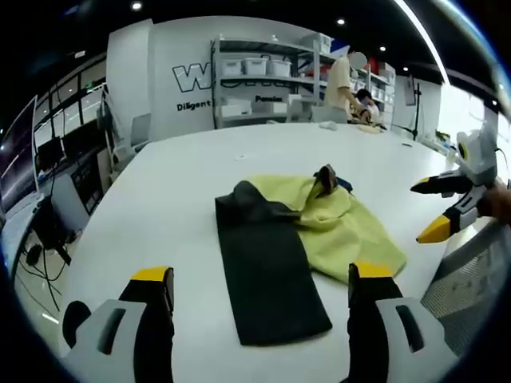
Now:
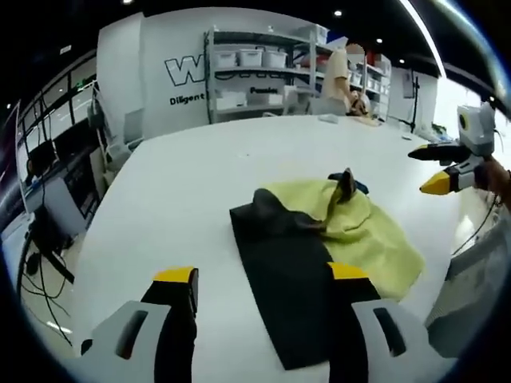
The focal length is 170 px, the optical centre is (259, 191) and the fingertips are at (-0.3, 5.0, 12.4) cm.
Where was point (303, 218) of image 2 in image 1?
[279, 207]
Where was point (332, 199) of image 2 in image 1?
[311, 193]
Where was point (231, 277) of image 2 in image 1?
[208, 257]
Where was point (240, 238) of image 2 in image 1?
[221, 224]
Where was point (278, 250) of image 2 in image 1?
[252, 234]
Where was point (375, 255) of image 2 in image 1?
[348, 245]
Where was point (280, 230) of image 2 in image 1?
[257, 217]
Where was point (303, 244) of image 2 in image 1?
[276, 230]
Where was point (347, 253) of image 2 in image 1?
[319, 240]
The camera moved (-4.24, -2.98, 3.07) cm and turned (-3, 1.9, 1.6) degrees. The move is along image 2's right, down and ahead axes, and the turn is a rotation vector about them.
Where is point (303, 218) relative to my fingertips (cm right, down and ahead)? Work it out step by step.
Match in image 1: (279, 207)
Lens distortion: small
With the camera's turn undone = (279, 207) rotated by (3, -1.9, -1.6) degrees = (274, 198)
Shift in x = 274 - 303 = -29 px
Pixels from centre = 274 - 259 = 15 px
Depth = (focal length * move right - pixels from centre * move ahead) / shift = (170 * (-4.24) - 15 * 3.07) / (-29) = (-720.8 - 46.05) / (-29) = -766.85 / (-29) = 26.4 cm
Right of the camera = (x - centre x) * depth / focal length = (303 - 259) * 26.4 / 170 = 6.8 cm
Down from the camera = (y - centre y) * depth / focal length = (218 - 191) * 26.4 / 170 = 4.2 cm
Offset = (right, down, depth) - fingertips = (6.8, 4.2, 26.4) - (-0.3, 5.0, 12.4) = (7.1, -0.8, 14.0) cm
Between the fingers? no
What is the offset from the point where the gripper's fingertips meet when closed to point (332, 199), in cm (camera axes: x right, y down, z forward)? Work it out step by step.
Match in image 1: (311, 193)
Lens distortion: too large to triangulate
Depth: about 28.7 cm
Right of the camera: about 13.2 cm
Down from the camera: about 1.5 cm
Offset = (right, down, depth) - fingertips = (13.2, 1.5, 28.7) - (-0.3, 5.0, 12.4) = (13.5, -3.5, 16.3) cm
Between the fingers? no
